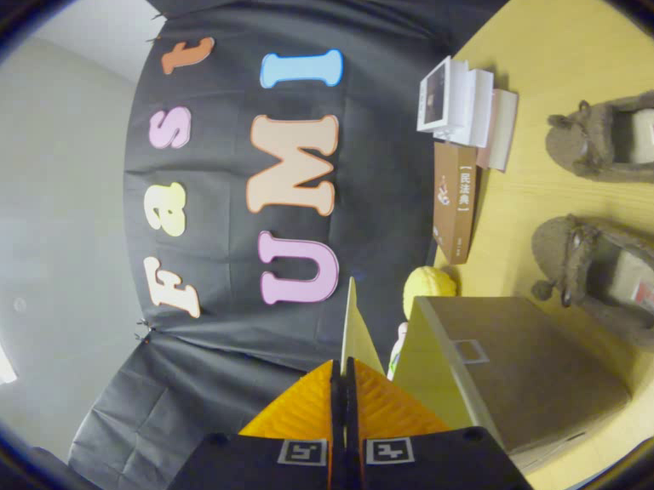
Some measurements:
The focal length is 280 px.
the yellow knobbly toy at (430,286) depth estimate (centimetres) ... 56.7
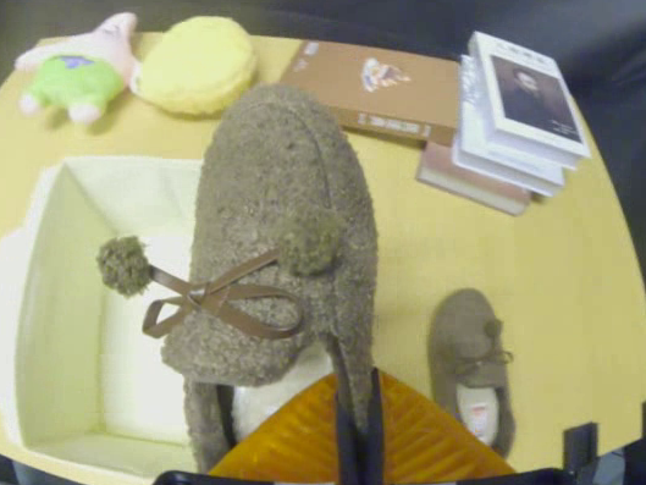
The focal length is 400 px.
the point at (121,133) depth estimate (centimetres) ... 50.3
